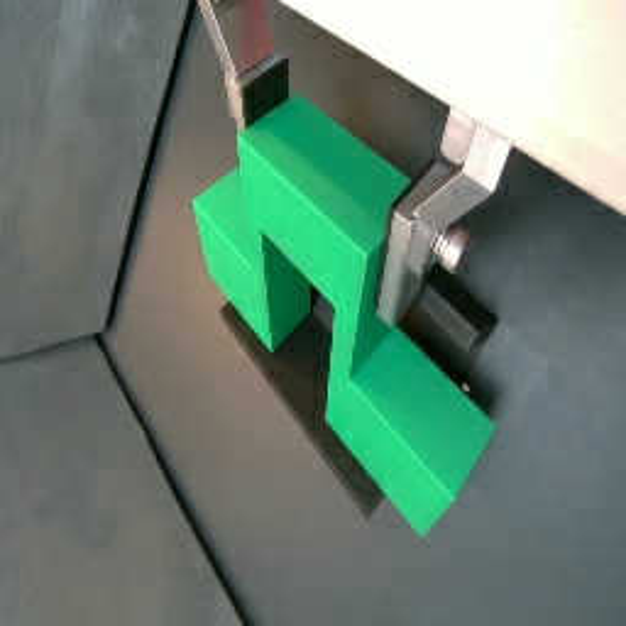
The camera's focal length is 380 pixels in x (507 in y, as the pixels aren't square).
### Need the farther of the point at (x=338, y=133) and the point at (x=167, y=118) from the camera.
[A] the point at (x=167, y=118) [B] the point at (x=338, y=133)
[A]

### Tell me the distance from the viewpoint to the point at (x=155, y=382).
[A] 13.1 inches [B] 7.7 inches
[A]

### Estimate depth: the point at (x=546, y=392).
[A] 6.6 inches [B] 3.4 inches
[A]

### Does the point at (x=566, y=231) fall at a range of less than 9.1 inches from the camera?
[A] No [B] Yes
[B]

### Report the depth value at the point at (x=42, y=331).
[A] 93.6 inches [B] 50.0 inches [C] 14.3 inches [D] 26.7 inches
[C]

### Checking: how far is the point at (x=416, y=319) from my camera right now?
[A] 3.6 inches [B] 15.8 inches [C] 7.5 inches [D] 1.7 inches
[C]

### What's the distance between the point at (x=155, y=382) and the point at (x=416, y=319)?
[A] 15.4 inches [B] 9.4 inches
[B]

